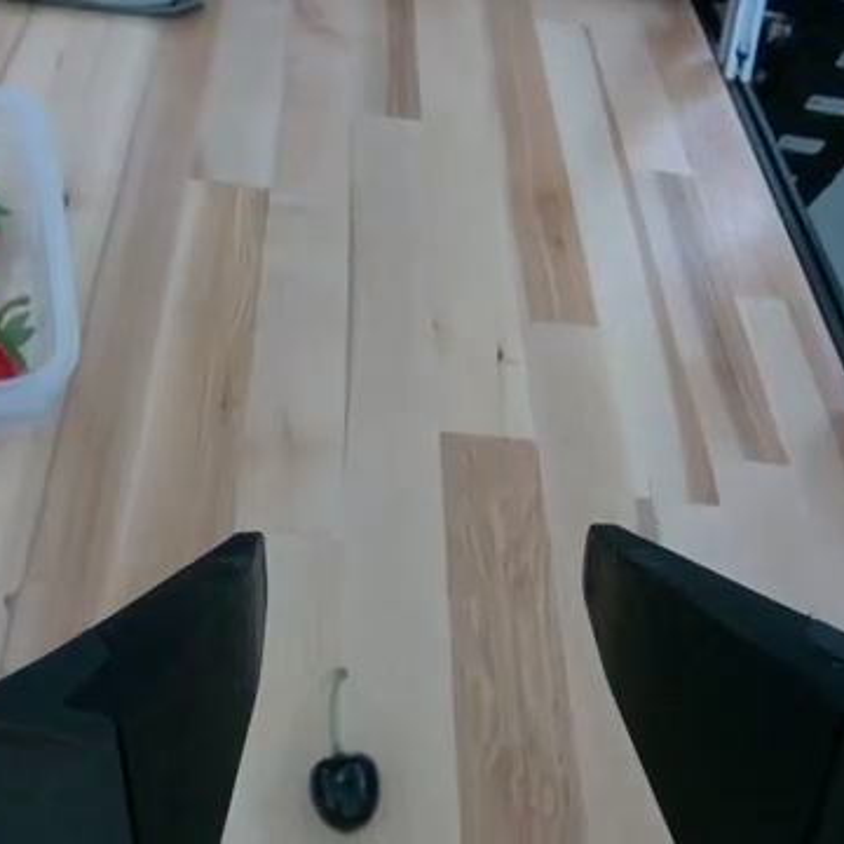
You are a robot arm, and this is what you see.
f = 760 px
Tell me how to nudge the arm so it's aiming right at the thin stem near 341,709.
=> Move 0.015 meters to the left and 0.135 meters down.
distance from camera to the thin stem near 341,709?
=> 0.278 meters from the camera.
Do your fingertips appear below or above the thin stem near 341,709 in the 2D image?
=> The fingertips appear above the thin stem near 341,709 in the 2D image.
